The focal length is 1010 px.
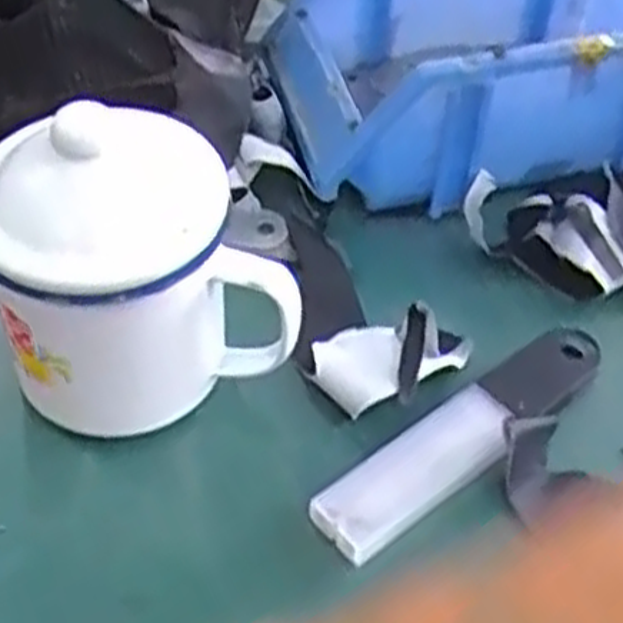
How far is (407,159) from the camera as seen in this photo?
0.43 metres

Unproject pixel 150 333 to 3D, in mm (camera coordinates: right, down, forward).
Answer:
(-53, 7, 331)

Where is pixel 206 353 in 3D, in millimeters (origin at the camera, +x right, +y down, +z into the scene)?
(-38, 15, 358)

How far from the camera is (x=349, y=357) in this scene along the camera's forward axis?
15.17 inches

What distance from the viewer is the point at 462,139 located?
0.43m

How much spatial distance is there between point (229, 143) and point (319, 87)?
1.83 inches

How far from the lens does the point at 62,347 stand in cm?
32.7

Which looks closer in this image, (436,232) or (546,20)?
(436,232)

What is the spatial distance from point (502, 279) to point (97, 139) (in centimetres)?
19.9

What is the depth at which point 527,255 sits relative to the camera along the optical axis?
1.422 ft

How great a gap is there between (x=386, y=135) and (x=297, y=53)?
0.279 feet

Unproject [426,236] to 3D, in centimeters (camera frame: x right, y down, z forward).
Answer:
(5.1, -3.3, 45.0)

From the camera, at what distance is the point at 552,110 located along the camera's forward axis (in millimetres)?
442

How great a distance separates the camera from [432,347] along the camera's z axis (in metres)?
0.37

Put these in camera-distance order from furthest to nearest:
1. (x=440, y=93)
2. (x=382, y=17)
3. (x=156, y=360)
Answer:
(x=382, y=17) > (x=440, y=93) > (x=156, y=360)

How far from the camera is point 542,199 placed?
0.45 m

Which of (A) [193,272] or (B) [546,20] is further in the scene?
(B) [546,20]

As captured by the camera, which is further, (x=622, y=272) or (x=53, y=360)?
(x=622, y=272)

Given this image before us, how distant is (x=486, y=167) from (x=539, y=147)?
31mm

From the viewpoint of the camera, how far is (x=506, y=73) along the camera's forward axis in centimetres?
41.2

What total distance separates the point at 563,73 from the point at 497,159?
0.04 m

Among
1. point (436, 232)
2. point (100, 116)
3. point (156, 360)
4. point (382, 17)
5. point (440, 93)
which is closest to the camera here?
point (100, 116)

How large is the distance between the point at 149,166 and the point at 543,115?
7.96 inches
